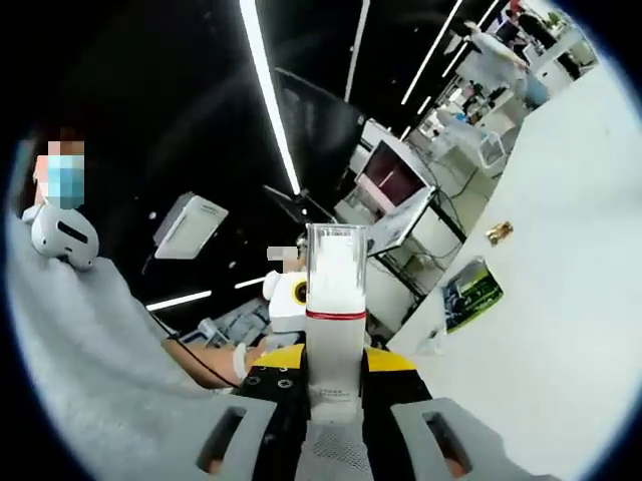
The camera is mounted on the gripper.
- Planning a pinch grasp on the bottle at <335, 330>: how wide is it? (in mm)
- 27 millimeters
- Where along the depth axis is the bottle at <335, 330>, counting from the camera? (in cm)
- 9.1 centimeters
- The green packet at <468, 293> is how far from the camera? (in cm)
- 32.1 centimeters
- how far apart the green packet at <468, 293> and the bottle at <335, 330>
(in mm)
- 336 millimeters
